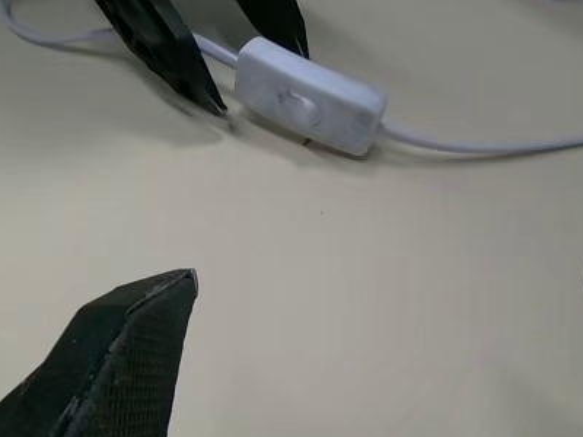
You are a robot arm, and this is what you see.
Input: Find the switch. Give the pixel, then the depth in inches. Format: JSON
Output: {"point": [311, 108], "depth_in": 9.2}
